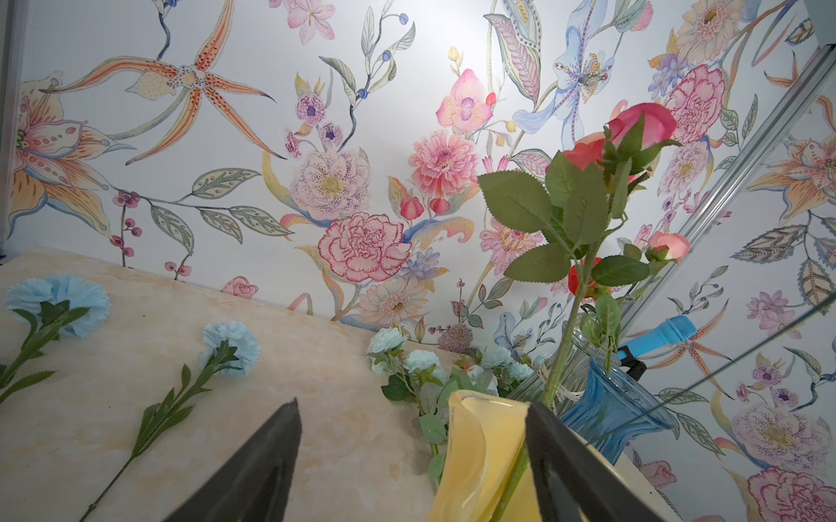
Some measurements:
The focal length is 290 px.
(1) The blue carnation seen at [82, 327] closer than 30 inches to the fingertips? Answer yes or no.
Solution: yes
